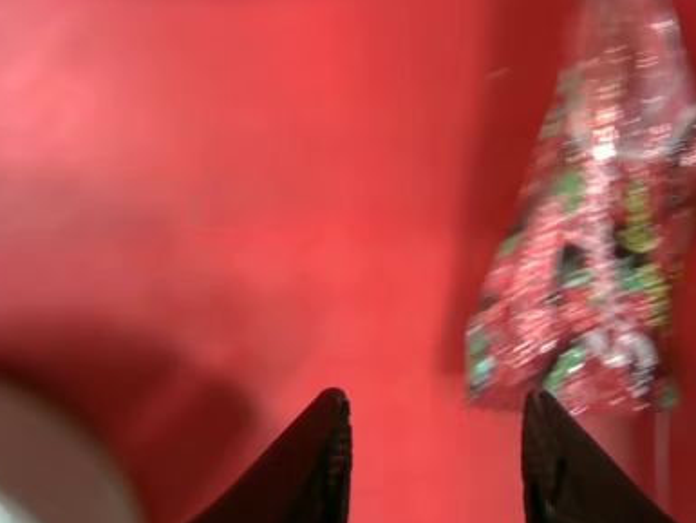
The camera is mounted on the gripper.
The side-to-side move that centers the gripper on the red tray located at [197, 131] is 5.7 cm left.
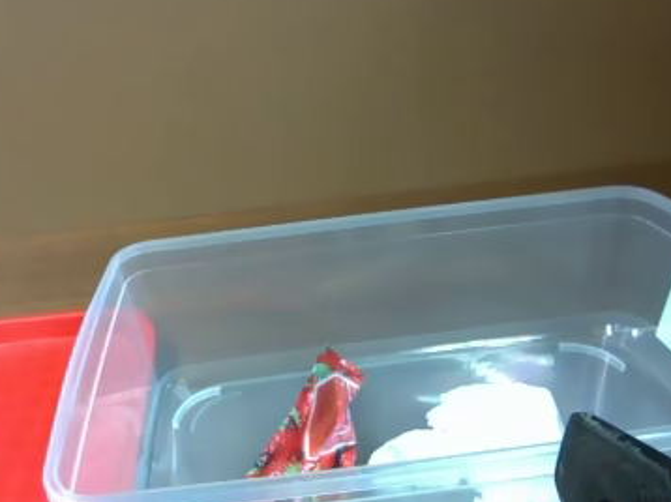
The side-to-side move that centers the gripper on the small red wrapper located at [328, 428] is 3.2 cm right.
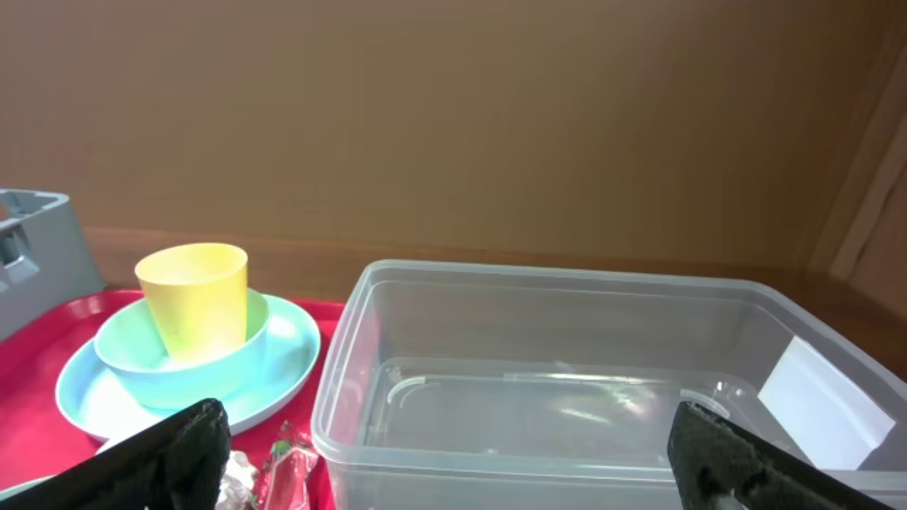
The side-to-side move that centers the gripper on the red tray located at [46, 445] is 26.4 cm left.
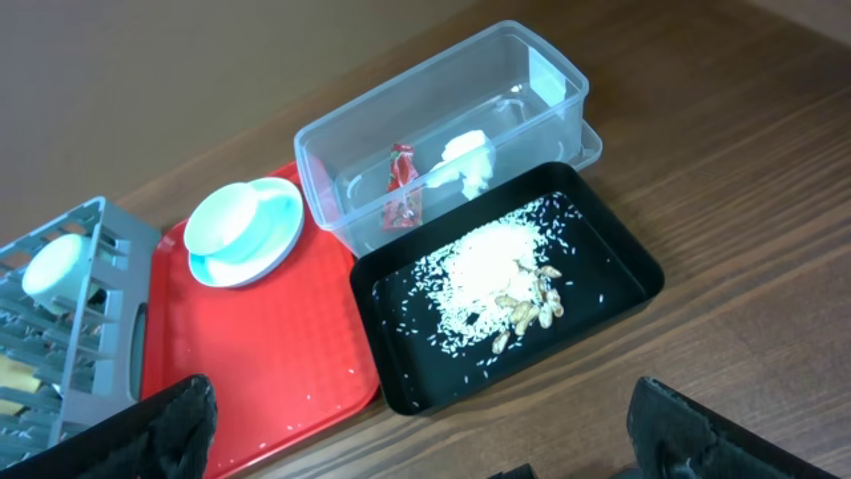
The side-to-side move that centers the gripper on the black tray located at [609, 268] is 18.2 cm right.
